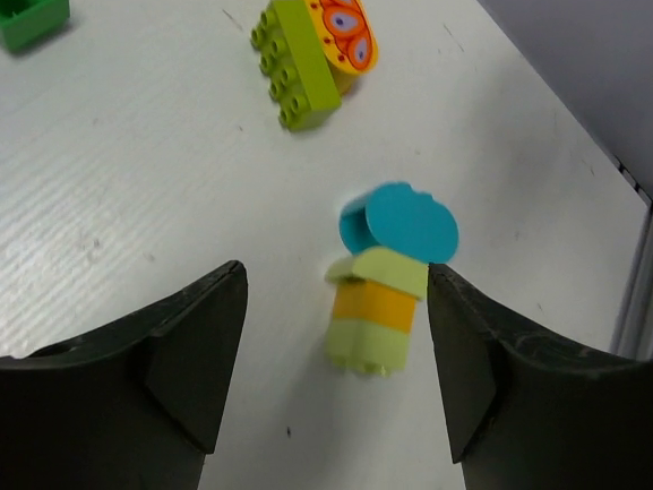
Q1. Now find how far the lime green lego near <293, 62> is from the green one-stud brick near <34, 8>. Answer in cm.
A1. I get 11.2 centimetres.

